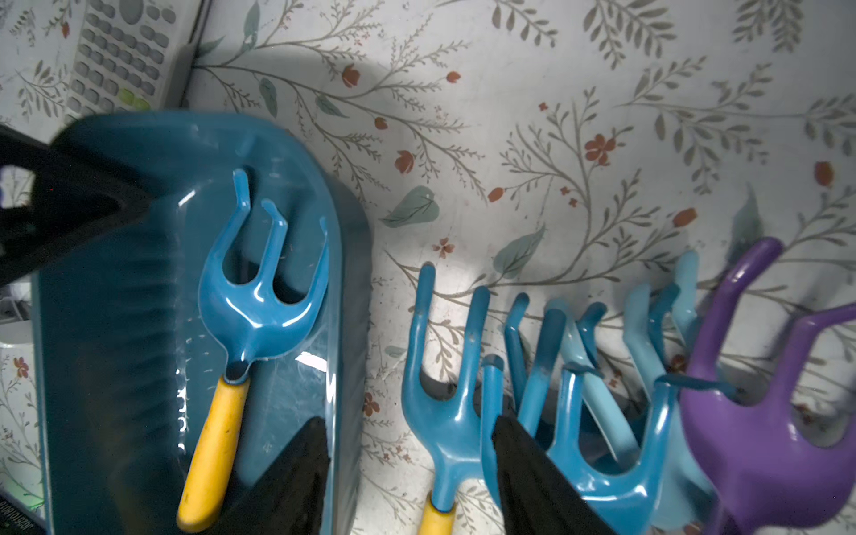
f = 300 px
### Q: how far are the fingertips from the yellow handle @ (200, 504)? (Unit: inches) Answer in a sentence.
The straight-line distance between the gripper tips and the yellow handle @ (200, 504) is 7.4 inches.

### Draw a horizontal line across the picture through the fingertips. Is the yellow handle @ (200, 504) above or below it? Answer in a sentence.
In the picture, the yellow handle @ (200, 504) is below the fingertips.

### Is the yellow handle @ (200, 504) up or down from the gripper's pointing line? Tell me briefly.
Shift down.

